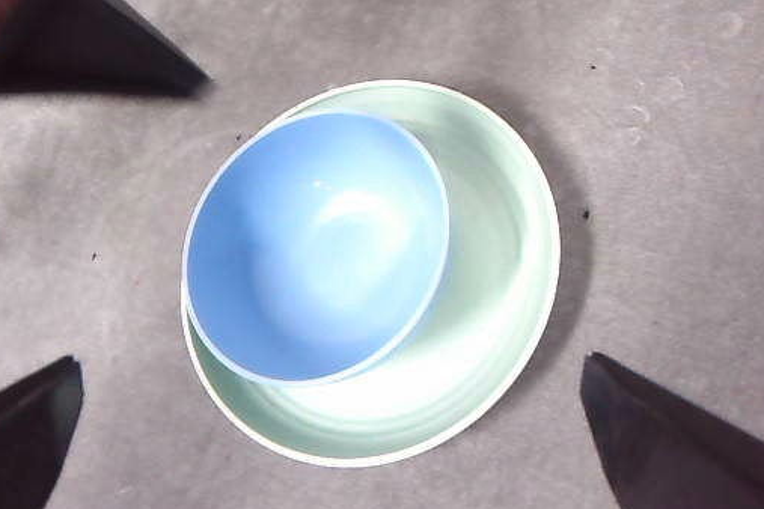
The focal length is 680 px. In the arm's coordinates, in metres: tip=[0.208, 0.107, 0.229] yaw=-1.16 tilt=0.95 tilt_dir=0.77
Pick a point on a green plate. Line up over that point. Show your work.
Green plate: pixel (398, 410)
Where the gripper would land: (545, 495)
Gap right in the picture ≈ -0.061 m
Gap up in the picture ≈ 0.040 m
Picture right, in the arm's axes = (cos(yaw), sin(yaw)) = (cos(-1.16), sin(-1.16)) = (0.399, -0.917)
Picture up, in the arm's axes = (-sin(yaw), cos(yaw)) = (0.917, 0.399)
Move = gap right × picture right + gap up × picture up = -0.061 × (0.399, -0.917) + 0.040 × (0.917, 0.399) = (0.012, 0.072) m
Goal = tip + move = (0.208, 0.107) + (0.012, 0.072) = (0.220, 0.179) m
Distance to move = √(0.012² + 0.072²) = 0.073 m
Lined up to begin with (within 0.02 m)? 0.073 ≥ 0.02, so no
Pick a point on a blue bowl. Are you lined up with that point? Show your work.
Blue bowl: pixel (314, 259)
Where the gripper would land: (545, 495)
Gap right in the picture ≈ -0.102 m
Gap up in the picture ≈ 0.121 m
Picture right, in the arm's axes = (cos(yaw), sin(yaw)) = (cos(-1.16), sin(-1.16)) = (0.399, -0.917)
Picture up, in the arm's axes = (-sin(yaw), cos(yaw)) = (0.917, 0.399)
Move = gap right × picture right + gap up × picture up = -0.102 × (0.399, -0.917) + 0.121 × (0.917, 0.399) = (0.070, 0.142) m
Goal = tip + move = (0.208, 0.107) + (0.070, 0.142) = (0.278, 0.249) m
Distance to move = √(0.070² + 0.142²) = 0.158 m
Lined up (within 0.02 m)? 0.158 ≥ 0.02, so no
